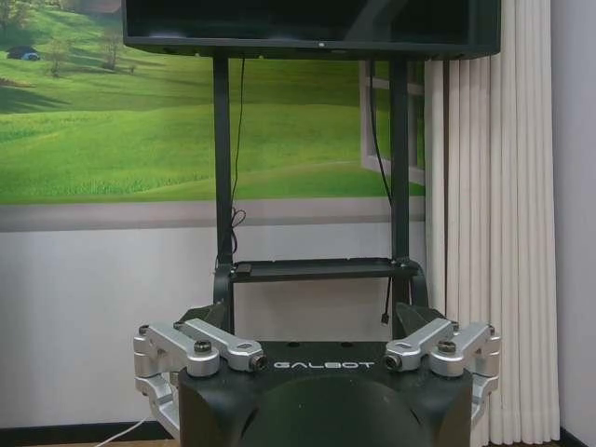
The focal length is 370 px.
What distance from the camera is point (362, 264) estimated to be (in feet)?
3.56

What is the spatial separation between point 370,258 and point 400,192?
0.23 meters

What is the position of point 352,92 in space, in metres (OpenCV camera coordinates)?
(0.193, -0.429, 1.175)

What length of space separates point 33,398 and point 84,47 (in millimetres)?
1130

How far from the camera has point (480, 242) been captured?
3.522 ft

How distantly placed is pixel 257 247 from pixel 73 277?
0.59 m

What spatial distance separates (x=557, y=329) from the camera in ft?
3.64

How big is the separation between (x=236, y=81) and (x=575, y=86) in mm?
993

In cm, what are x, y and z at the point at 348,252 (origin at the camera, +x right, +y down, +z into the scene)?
(18.4, 9.1, 120.1)

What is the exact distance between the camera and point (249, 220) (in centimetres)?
117.8

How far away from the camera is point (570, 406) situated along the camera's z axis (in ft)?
3.57

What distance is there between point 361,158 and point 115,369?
1053 mm

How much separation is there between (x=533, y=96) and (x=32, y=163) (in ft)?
5.04

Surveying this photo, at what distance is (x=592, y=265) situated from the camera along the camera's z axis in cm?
99.4

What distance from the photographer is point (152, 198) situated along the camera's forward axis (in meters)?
1.16

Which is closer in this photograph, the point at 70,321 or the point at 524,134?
the point at 524,134

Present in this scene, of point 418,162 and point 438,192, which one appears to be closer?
point 438,192

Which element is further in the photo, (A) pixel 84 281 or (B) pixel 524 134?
(A) pixel 84 281

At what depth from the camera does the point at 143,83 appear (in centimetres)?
114.1

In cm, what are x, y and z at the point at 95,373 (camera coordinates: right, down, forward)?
(-64.0, 48.3, 117.2)

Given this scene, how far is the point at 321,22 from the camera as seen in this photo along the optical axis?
917mm
